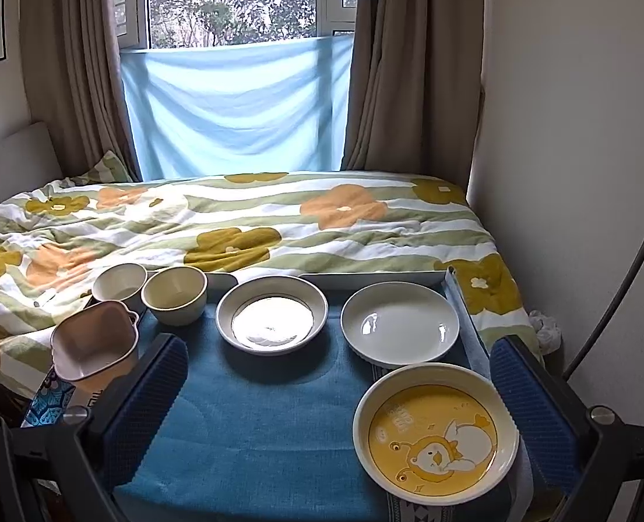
How far is pixel [169, 492] from where the picture was taken, in centimeters? Just the number.
32.2
Report the depth value at pixel [576, 308]. Answer in centimeters. Just the number.
74.9
Pixel [176, 38] is how far from the camera, in centimeters? Just the number.
135.4
From pixel [488, 479], how far is pixel [576, 308], in centimeters? Just the number.
65.8
